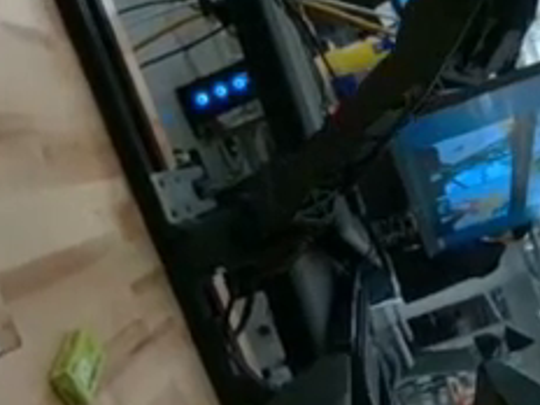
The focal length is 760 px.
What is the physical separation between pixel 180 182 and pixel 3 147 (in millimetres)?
271

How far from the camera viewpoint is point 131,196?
0.725 metres

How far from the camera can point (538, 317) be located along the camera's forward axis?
476.9cm

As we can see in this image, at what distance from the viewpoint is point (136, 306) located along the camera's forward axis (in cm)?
63.6

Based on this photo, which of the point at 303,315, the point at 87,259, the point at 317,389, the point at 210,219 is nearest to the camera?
the point at 317,389

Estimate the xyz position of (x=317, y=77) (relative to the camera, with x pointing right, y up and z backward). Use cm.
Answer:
(8.5, 21.0, -130.3)

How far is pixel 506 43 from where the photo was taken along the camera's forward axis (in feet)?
1.697

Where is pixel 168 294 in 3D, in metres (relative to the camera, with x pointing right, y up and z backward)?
(-0.093, -0.087, -0.720)

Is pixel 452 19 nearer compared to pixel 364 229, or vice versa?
pixel 452 19

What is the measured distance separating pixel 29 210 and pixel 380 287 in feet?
3.169

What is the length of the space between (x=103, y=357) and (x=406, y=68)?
306mm

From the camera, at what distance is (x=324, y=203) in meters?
0.695

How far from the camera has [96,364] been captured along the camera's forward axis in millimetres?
515

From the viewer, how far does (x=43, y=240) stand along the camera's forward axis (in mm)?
526

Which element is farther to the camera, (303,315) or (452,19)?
(303,315)

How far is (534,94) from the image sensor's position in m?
1.058

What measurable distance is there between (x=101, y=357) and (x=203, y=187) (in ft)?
1.038

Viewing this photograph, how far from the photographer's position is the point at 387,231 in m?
1.424

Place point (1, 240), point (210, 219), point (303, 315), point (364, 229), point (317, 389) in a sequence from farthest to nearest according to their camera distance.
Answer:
1. point (364, 229)
2. point (303, 315)
3. point (210, 219)
4. point (1, 240)
5. point (317, 389)

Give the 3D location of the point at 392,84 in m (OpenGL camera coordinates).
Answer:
(0.096, 0.091, -0.589)

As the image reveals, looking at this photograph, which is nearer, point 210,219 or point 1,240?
point 1,240

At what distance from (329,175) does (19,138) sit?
252 millimetres

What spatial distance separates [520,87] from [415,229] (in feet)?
1.546
